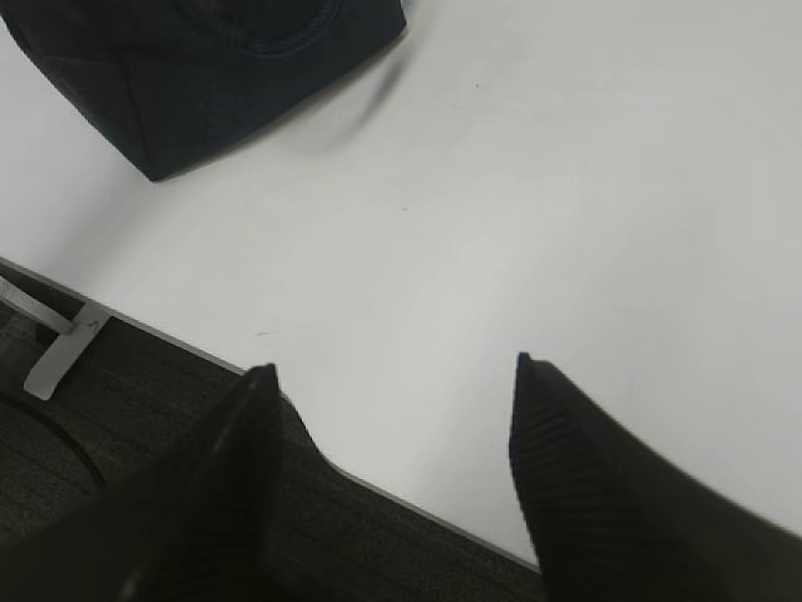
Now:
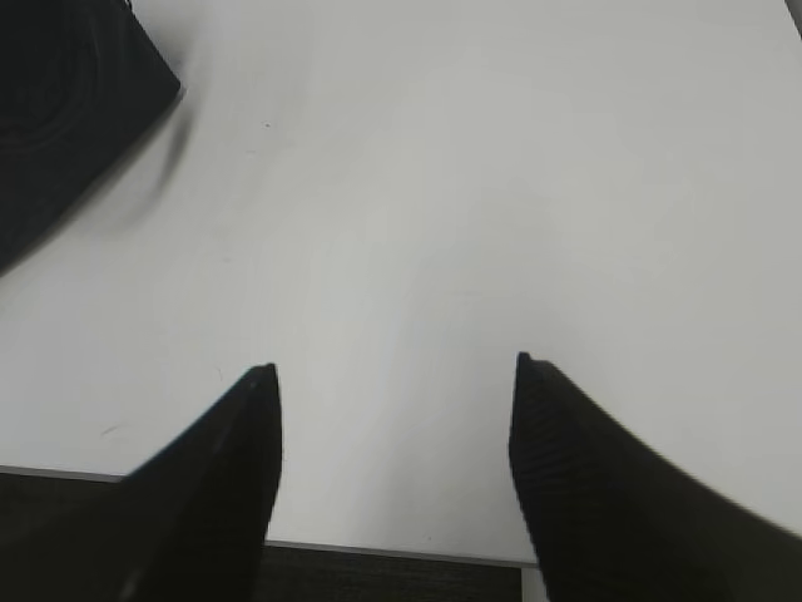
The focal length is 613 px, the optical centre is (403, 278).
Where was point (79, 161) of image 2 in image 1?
[301, 76]
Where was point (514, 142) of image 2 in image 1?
[736, 165]
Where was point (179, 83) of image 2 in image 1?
[405, 23]
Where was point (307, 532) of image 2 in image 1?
[411, 487]
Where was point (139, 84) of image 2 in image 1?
[372, 15]
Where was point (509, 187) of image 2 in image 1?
[716, 212]
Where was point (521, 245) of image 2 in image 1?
[712, 278]
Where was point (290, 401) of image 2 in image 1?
[427, 359]
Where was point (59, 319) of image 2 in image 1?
[246, 216]
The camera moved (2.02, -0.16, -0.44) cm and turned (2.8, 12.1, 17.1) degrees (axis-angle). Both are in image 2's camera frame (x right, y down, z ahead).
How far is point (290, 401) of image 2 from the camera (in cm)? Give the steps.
Match in image 1: (427, 359)
Lens distortion: small
Corrected for the turn = (427, 359) rotated by (-2.8, -12.1, -17.1) degrees = (326, 399)
Disparity in x = 326 - 290 = 36 px
Pixels from centre = 326 - 403 = -77 px
Depth = (focal length * move right - pixels from centre * move ahead) / disparity = (613 * 2.02 - (-77) * (-0.44)) / 36 = (1238.26 - 33.88) / 36 = 1204.38 / 36 = 33.5 cm
